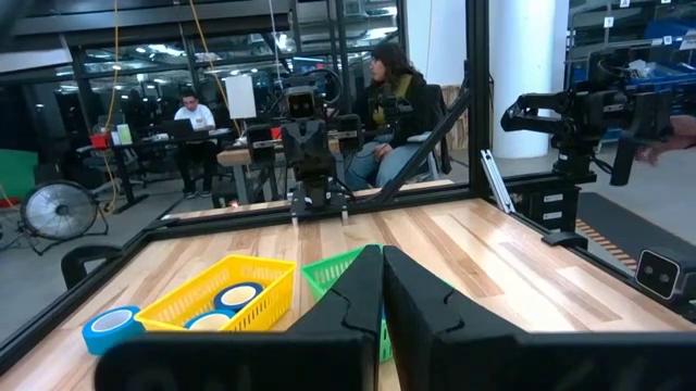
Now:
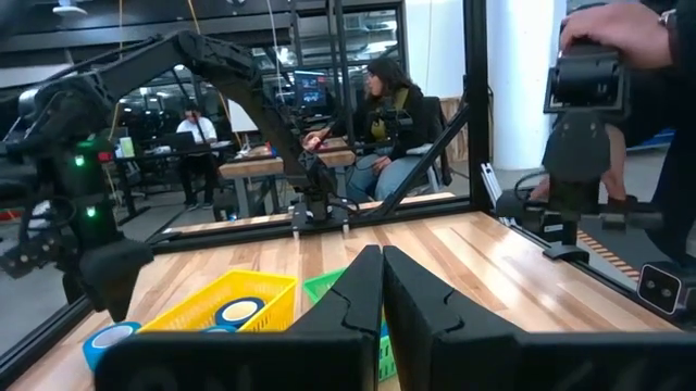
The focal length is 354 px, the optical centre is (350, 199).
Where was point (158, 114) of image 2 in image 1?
[155, 101]
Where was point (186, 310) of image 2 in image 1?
[184, 294]
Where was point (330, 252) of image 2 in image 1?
[328, 238]
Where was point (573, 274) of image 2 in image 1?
[571, 259]
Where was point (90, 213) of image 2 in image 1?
moved
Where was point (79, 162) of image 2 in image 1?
moved
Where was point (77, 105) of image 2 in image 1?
moved
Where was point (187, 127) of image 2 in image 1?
[185, 114]
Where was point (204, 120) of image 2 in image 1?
[202, 107]
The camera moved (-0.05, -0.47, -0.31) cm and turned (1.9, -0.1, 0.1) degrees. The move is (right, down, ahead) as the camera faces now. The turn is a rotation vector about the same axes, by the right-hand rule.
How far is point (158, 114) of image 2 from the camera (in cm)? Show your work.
Match in image 1: (155, 101)
Lens distortion: small
With the camera's turn undone = (155, 101) rotated by (-1.9, 0.1, -0.1) degrees = (157, 114)
Parallax in x = 157 - 158 = -1 px, too small to triangulate
Depth ~ 390.5 cm
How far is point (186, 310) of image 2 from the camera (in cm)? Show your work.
Match in image 1: (184, 294)
Lens distortion: small
With the camera's turn undone = (184, 294) rotated by (-1.9, 0.1, -0.1) degrees = (183, 307)
Parallax in x = 183 - 186 = -3 px, too small to triangulate
Depth ~ 41.3 cm
